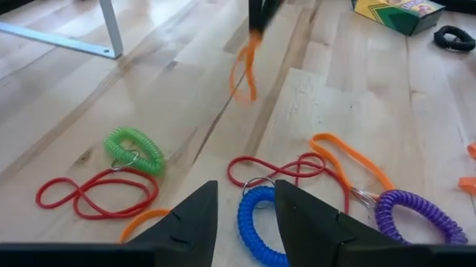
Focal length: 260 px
For someone standing across from the camera and looking straight back at it, is the green coil at (134, 150) to the right or left of the blue coil at (258, 225)?
Options: left | right
Answer:
right
For a loop over y counting down from height-1 in top-left-origin pixel coordinates, which is reached first, the purple coil at (417, 217) or the green coil at (134, 150)?
Options: the purple coil | the green coil
Answer:
the purple coil
If you spun the picture half a turn, which of the green coil at (134, 150) or the purple coil at (417, 217) would sit lower in the frame?
Options: the purple coil | the green coil
Answer:
the green coil
In a swap of the purple coil at (417, 217) and the green coil at (134, 150), is the purple coil at (417, 217)'s trip across the image toward the right or left?
Options: left | right
Answer:
left
If a push sent the purple coil at (417, 217) sliding away from the blue coil at (258, 225), which direction would it head from the camera's viewpoint, left or right?
Options: left | right
Answer:
right
